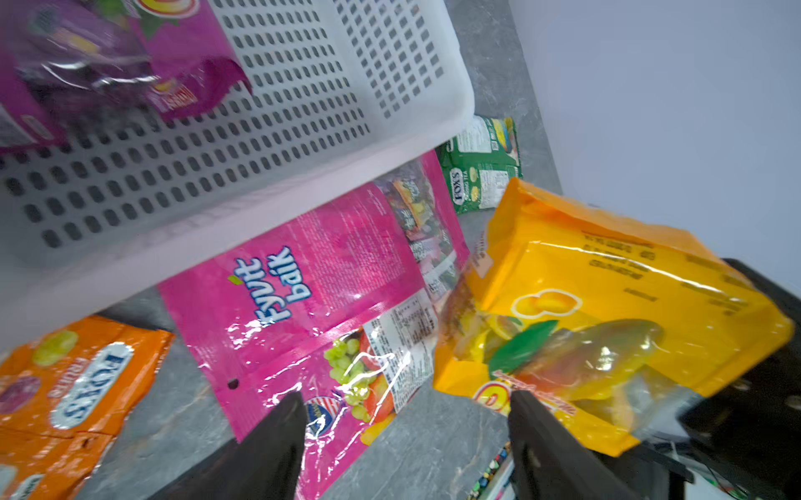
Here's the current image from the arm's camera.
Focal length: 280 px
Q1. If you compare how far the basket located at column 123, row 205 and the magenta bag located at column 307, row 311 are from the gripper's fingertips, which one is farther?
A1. the basket

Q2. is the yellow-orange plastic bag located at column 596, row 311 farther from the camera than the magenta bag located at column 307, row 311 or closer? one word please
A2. closer

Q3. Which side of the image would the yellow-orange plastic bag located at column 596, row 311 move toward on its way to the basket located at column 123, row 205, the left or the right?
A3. left

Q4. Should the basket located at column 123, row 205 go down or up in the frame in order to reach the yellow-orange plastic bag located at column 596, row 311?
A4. down

